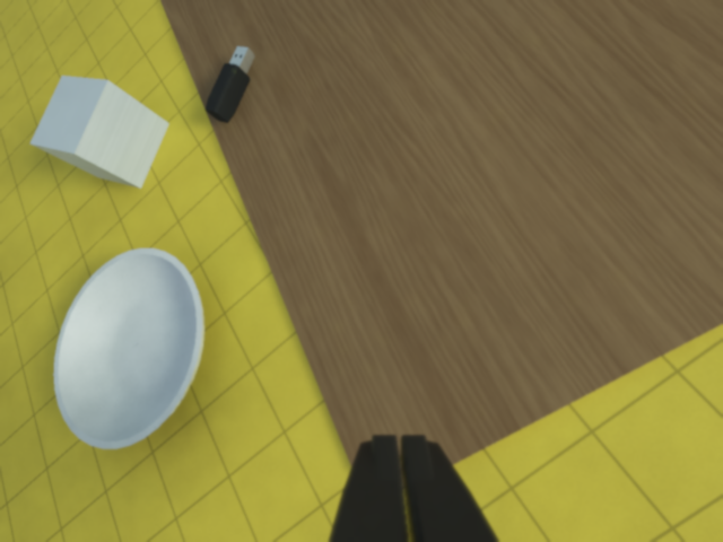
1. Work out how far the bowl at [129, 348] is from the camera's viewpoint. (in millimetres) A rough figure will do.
Close to 242 millimetres.
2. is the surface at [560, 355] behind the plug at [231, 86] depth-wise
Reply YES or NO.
NO
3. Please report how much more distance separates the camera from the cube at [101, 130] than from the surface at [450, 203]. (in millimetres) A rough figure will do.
My estimate is 56 millimetres.
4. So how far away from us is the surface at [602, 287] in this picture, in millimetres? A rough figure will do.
Roughly 163 millimetres from the viewpoint.
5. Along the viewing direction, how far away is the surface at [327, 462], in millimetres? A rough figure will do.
Roughly 188 millimetres.
